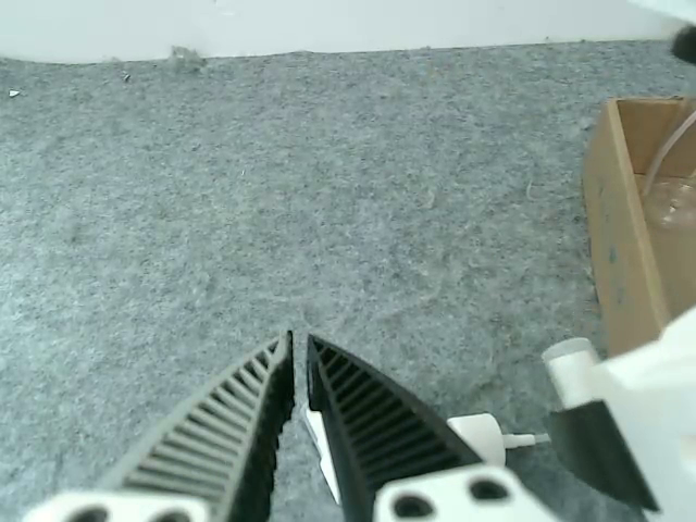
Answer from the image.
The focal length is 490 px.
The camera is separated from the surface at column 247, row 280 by 37 centimetres.
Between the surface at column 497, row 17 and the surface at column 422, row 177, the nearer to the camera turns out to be the surface at column 422, row 177.
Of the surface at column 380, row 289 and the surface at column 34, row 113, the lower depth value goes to the surface at column 380, row 289.
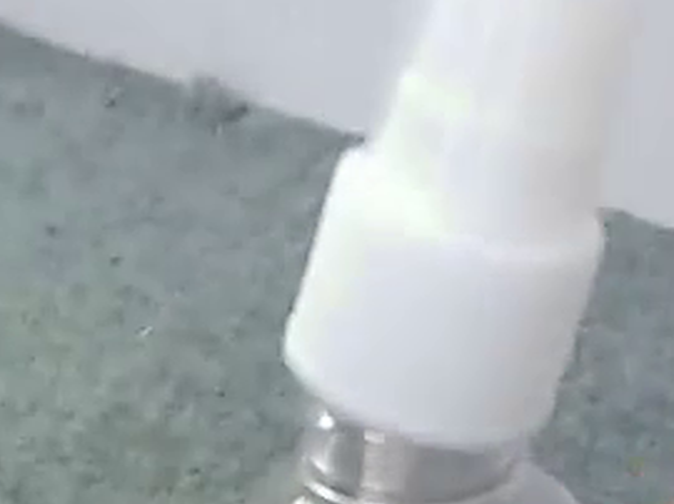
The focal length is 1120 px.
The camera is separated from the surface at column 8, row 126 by 68 centimetres.
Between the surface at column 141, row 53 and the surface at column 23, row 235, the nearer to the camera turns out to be the surface at column 23, row 235.
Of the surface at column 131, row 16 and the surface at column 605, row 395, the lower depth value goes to the surface at column 605, row 395.
